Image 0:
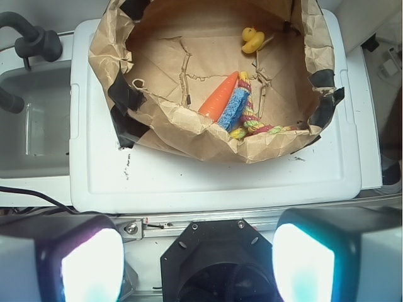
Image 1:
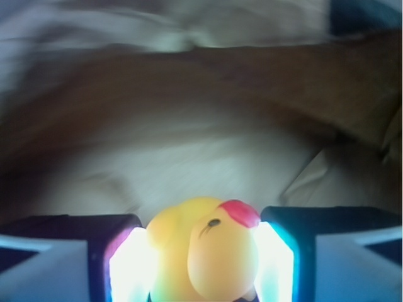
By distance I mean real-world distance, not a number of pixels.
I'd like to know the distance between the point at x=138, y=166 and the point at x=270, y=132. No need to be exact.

10 cm

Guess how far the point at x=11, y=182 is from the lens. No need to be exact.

14 cm

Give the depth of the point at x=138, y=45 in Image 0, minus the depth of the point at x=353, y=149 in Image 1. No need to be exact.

17 cm

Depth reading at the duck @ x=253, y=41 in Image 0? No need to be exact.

29 cm

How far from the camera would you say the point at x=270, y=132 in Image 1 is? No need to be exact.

14 cm

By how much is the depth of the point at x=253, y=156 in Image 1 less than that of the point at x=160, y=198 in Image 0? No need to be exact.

14 cm

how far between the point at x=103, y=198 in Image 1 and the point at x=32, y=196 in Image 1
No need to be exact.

5 cm

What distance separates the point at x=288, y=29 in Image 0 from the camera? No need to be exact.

29 cm

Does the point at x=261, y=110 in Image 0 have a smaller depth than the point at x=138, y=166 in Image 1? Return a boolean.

false

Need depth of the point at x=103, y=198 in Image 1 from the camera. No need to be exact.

14 cm

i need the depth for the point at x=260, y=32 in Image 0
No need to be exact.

28 cm

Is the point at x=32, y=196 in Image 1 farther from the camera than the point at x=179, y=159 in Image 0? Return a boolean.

false

